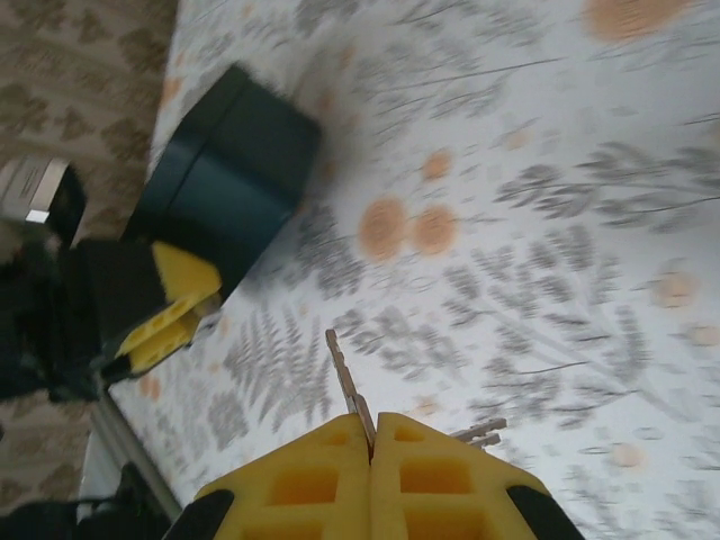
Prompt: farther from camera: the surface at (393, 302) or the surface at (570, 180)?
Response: surface at (393, 302)

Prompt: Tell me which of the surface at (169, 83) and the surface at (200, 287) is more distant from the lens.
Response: surface at (169, 83)

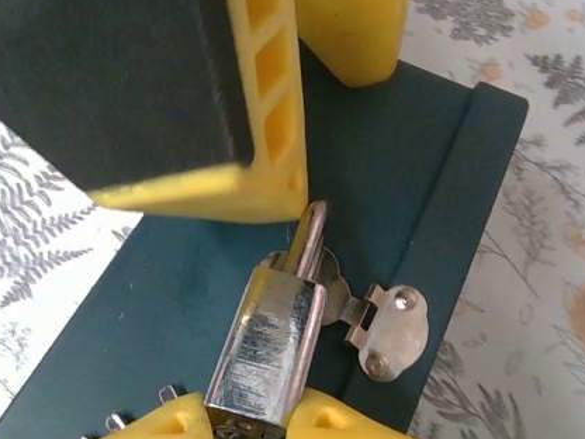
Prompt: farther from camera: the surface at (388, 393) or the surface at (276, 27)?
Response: surface at (388, 393)

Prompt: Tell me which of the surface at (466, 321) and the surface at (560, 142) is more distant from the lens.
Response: surface at (560, 142)

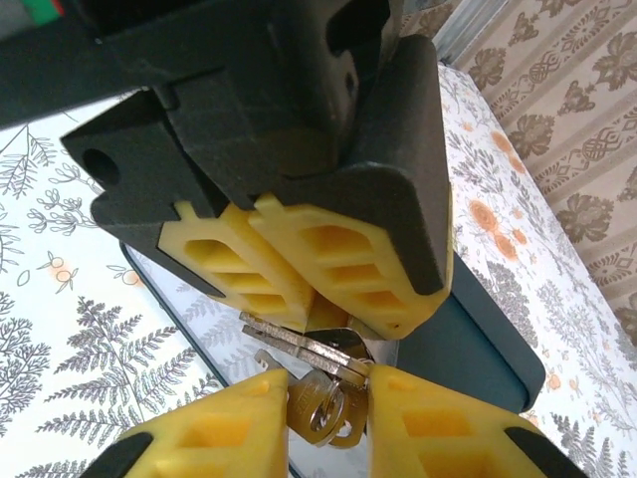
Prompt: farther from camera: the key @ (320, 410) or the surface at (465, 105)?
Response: surface at (465, 105)

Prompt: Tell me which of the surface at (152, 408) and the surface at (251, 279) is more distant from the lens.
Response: surface at (152, 408)

